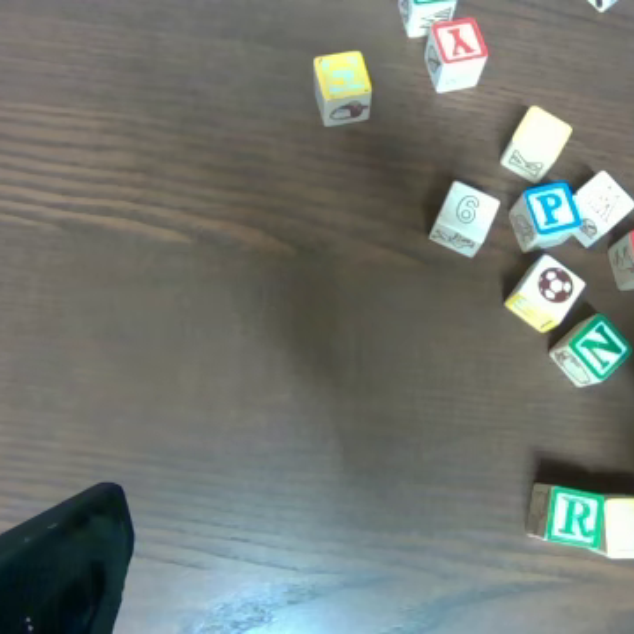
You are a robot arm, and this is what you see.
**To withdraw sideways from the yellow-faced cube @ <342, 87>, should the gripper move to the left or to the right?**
right

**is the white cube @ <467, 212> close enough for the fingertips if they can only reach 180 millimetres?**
no

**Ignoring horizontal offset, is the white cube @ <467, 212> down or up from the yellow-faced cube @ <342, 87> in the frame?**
down

